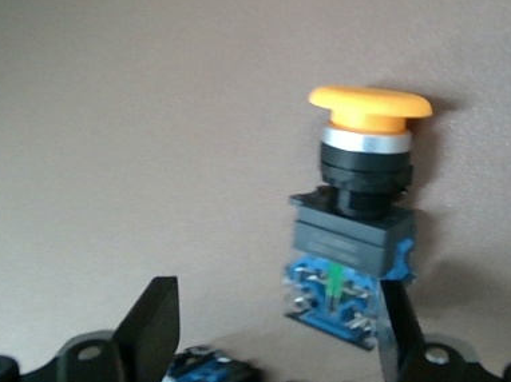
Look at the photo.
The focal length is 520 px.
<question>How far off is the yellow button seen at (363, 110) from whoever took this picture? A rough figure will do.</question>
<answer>about 7 in</answer>
